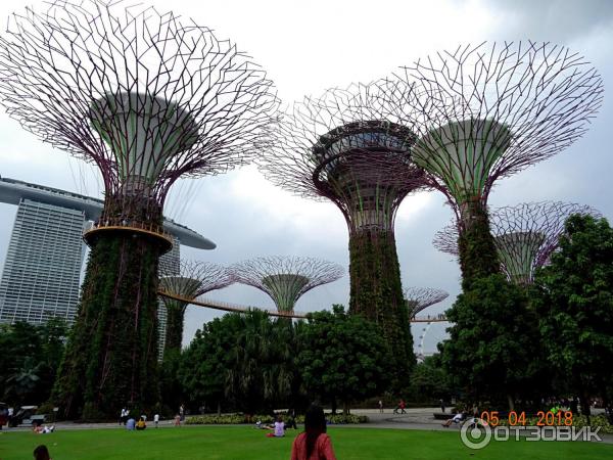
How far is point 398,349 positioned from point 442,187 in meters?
17.0

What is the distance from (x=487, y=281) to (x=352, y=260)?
22269 mm

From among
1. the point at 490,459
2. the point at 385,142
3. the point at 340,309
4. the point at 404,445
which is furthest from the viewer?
the point at 385,142

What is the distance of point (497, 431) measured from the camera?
16203 mm

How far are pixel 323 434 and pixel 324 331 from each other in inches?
850

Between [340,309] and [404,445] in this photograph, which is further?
[340,309]

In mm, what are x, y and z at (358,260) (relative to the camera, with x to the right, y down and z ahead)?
(4766, 2784, 41188)

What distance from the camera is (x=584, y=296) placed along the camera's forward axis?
1531cm

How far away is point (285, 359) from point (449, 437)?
11.3m

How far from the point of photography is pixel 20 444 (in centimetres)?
1403

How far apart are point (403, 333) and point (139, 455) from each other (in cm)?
3097

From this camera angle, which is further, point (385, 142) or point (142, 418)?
point (385, 142)

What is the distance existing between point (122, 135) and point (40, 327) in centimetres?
1995

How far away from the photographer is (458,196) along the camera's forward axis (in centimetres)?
2572

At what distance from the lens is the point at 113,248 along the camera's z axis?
1097 inches

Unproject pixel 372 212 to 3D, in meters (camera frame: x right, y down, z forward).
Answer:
(6.21, -1.69, 42.03)

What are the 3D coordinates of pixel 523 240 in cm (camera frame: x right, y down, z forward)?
(2188, 108, 4494)

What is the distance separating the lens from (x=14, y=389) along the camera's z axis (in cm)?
3038

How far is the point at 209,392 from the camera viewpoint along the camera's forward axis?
952 inches

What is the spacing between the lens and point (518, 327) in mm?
18516

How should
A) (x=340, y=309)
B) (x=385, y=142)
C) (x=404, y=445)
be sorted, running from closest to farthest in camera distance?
(x=404, y=445), (x=340, y=309), (x=385, y=142)

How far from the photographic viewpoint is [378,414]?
104ft

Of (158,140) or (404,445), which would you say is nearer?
(404,445)
